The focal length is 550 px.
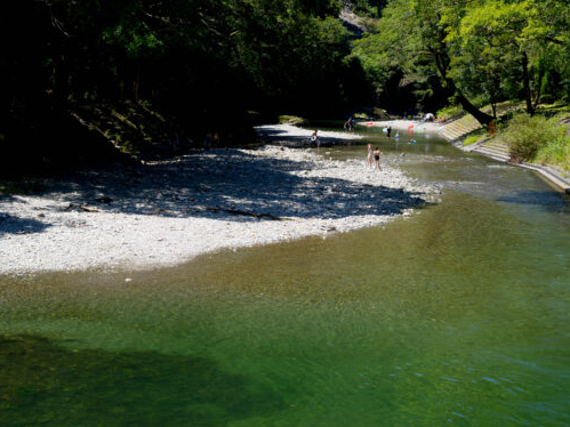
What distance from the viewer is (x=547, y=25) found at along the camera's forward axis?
25.1m

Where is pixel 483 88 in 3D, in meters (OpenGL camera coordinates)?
(18.92, 11.95, -52.90)

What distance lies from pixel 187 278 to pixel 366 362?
5880mm

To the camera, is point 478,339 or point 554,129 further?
point 554,129

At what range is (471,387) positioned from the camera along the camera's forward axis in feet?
30.7

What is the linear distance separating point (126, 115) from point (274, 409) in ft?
113

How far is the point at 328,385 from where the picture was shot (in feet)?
30.5

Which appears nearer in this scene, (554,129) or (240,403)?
(240,403)

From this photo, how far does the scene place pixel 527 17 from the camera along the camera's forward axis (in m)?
25.7

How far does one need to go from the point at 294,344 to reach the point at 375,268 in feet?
18.5

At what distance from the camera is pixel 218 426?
7967mm

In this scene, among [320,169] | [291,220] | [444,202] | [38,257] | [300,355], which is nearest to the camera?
[300,355]

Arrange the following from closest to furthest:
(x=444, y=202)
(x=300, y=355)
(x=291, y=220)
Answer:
(x=300, y=355)
(x=291, y=220)
(x=444, y=202)

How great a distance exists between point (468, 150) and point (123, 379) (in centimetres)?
4661

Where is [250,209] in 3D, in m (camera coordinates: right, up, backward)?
(-1.37, 0.16, -21.89)

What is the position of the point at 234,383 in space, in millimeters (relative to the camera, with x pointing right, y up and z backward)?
(-843, -2825, -9224)

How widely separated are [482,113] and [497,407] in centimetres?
5192

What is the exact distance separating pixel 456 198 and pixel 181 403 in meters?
21.4

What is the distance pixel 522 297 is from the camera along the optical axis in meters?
13.7

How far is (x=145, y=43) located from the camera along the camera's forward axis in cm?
2433

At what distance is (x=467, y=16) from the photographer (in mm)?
26348

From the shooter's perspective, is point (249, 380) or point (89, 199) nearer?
point (249, 380)

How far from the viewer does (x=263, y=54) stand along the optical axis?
29.3 meters
